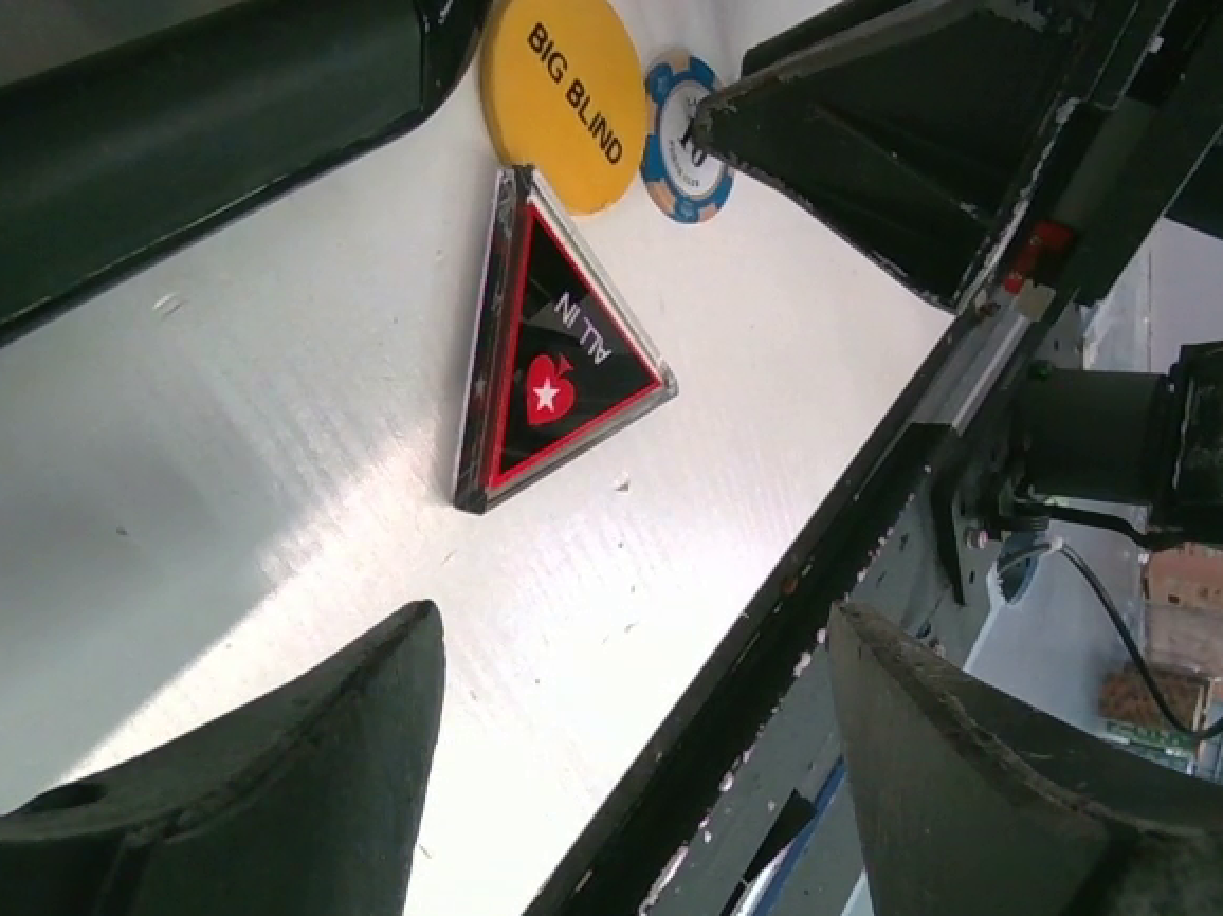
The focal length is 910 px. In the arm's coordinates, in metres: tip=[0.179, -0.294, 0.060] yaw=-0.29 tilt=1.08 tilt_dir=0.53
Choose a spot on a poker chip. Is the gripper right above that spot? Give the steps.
Poker chip: pixel (688, 178)
Where the gripper would land: (422, 569)
Gap right in the image ≈ 0.087 m
Gap up in the image ≈ 0.086 m
Image right, in the arm's axes = (cos(yaw), sin(yaw)) = (cos(-0.29), sin(-0.29)) = (0.958, -0.286)
Image up, in the arm's axes = (-sin(yaw), cos(yaw)) = (0.286, 0.958)
Move = gap right × image right + gap up × image up = 0.087 × (0.958, -0.286) + 0.086 × (0.286, 0.958) = (0.108, 0.058) m
Target = tip + move = (0.179, -0.294) + (0.108, 0.058) = (0.287, -0.236) m
Length of the move = √(0.108² + 0.058²) = 0.123 m
Lined up (within 0.02 m)? 0.123 ≥ 0.02, so no
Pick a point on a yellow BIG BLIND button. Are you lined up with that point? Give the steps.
Yellow BIG BLIND button: pixel (563, 85)
Where the gripper would land: (422, 569)
Gap right in the image ≈ 0.037 m
Gap up in the image ≈ 0.098 m
Image right, in the arm's axes = (cos(yaw), sin(yaw)) = (cos(-0.29), sin(-0.29)) = (0.958, -0.286)
Image up, in the arm's axes = (-sin(yaw), cos(yaw)) = (0.286, 0.958)
Move = gap right × image right + gap up × image up = 0.037 × (0.958, -0.286) + 0.098 × (0.286, 0.958) = (0.063, 0.083) m
Target = tip + move = (0.179, -0.294) + (0.063, 0.083) = (0.242, -0.211) m
Length of the move = √(0.063² + 0.083²) = 0.104 m
Lined up (within 0.02 m)? 0.104 ≥ 0.02, so no
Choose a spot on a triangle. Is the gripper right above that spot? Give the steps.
Triangle: pixel (570, 371)
Where the gripper would land: (422, 569)
Gap right in the image ≈ 0.034 m
Gap up in the image ≈ 0.038 m
Image right, in the arm's axes = (cos(yaw), sin(yaw)) = (cos(-0.29), sin(-0.29)) = (0.958, -0.286)
Image up, in the arm's axes = (-sin(yaw), cos(yaw)) = (0.286, 0.958)
Move = gap right × image right + gap up × image up = 0.034 × (0.958, -0.286) + 0.038 × (0.286, 0.958) = (0.043, 0.027) m
Target = tip + move = (0.179, -0.294) + (0.043, 0.027) = (0.222, -0.267) m
Length of the move = √(0.043² + 0.027²) = 0.051 m
Lined up (within 0.02 m)? 0.051 ≥ 0.02, so no
